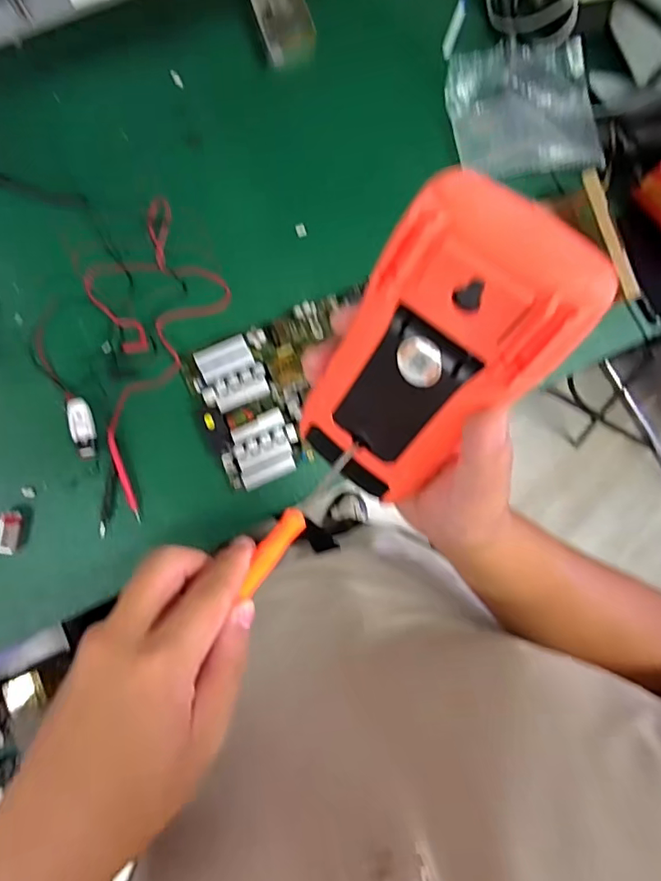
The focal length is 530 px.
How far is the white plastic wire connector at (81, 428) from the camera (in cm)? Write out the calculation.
Edge pixels: (75, 397), (88, 459)
True span ≈ 8.5 cm
Span in the image = √((88 − 75)² + (459 − 397)²) = 63 px
Distance from the camera = focal length × true span ÷ span in the image = 530 × 8.5 ÷ 63 = 71.5 cm
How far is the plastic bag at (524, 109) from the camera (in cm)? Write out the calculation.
Edge pixels: (449, 122), (589, 97)
True span ≈ 20.4 cm
Span in the image = √((589 − 449)² + (122 − 97)²) = 142 px
Distance from the camera = focal length × true span ÷ span in the image = 530 × 20.4 ÷ 142 = 76.1 cm
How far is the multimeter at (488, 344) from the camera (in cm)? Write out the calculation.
Edge pixels: (547, 209), (347, 478)
True span ≈ 15.5 cm
Span in the image = √((547 − 347)² + (478 − 209)²) = 335 px
Distance from the camera = focal length × true span ÷ span in the image = 530 × 15.5 ÷ 335 = 24.5 cm
